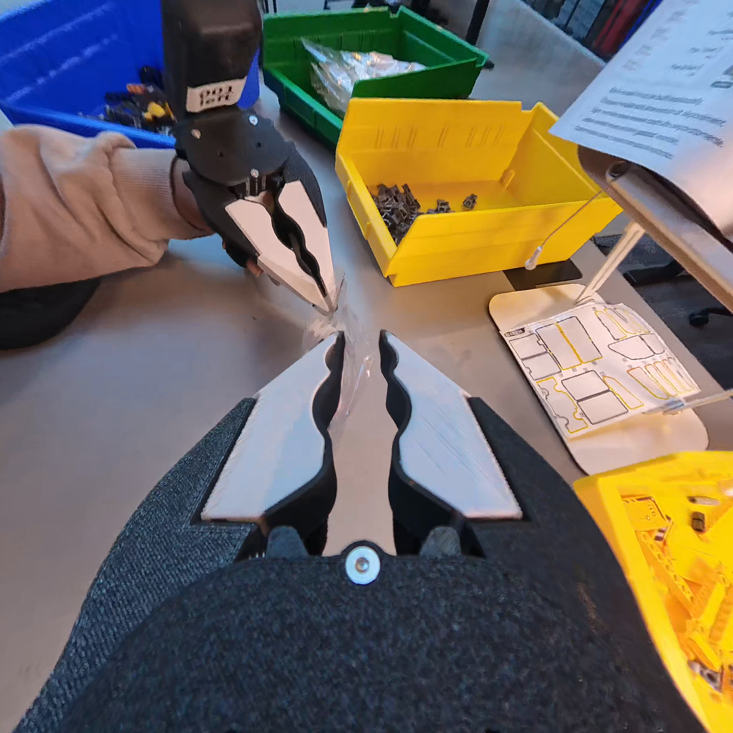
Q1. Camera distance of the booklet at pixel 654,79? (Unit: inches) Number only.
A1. 8.2

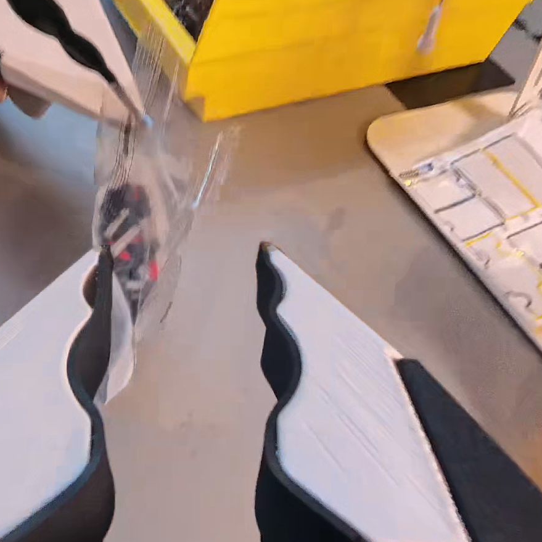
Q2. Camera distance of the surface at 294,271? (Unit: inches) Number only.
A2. 4.9

